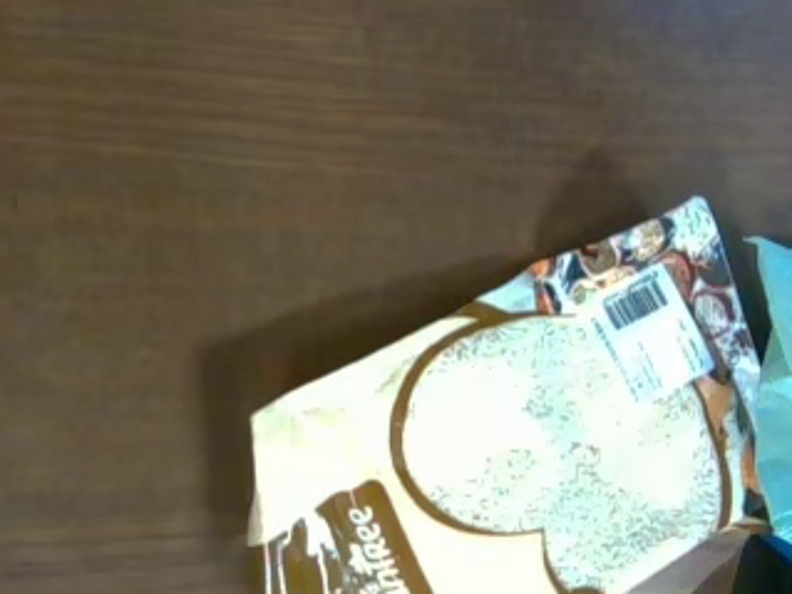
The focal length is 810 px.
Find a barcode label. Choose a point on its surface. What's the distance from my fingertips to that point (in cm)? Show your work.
Where the fingertips would meet: pixel (329, 585), depth ≈ 9.5 cm
Barcode label: pixel (629, 306), depth ≈ 33.2 cm
Ahead = object depth - fingertip depth = 33.2 - 9.5 = 23.7 cm
Right of the fingertips ≈ 12.1 cm
Down from the fingertips ≈ -3.1 cm
Distance = √(ahead² + right² + down²) = √(23.7² + 12.1² + (-3.1)²) = 26.8 cm
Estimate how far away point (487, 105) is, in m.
0.334
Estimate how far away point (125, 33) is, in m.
0.311
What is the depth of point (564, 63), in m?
0.338
